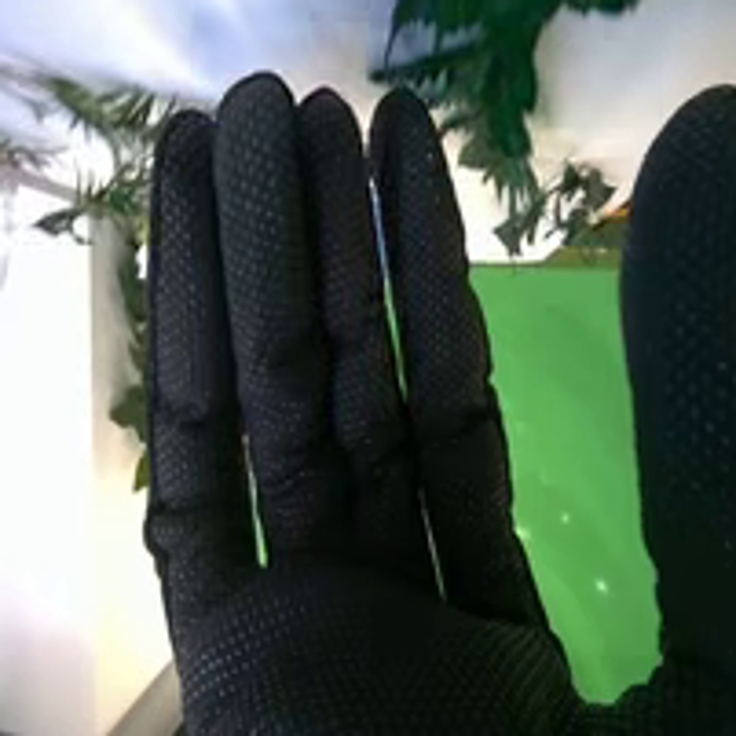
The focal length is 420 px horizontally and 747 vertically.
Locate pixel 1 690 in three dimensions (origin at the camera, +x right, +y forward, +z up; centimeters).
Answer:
(-240.4, 274.8, -118.9)

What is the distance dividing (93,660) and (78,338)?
1168 mm

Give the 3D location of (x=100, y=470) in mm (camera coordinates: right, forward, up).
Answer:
(-1731, 2687, -373)

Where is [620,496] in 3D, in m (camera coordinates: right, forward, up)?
(0.797, 1.289, -0.227)

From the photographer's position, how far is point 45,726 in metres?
2.719

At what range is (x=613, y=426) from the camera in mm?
1275

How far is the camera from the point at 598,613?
1333 millimetres

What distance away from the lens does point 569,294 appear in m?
1.267

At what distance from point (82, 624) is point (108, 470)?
1.856 feet

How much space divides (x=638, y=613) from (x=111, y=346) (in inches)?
117.53

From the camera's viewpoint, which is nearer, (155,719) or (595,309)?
(595,309)

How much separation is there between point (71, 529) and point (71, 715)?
689 mm

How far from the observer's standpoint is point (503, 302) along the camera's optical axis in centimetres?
131.3

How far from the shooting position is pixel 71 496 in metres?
2.660

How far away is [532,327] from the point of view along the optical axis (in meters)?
1.300

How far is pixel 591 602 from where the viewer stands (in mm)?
1335

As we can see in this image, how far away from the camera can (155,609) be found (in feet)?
10.232

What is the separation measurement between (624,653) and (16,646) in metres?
3.466

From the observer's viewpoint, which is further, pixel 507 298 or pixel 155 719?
pixel 155 719

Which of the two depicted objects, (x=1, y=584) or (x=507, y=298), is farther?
(x=1, y=584)

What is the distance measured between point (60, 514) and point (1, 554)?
44.6 cm
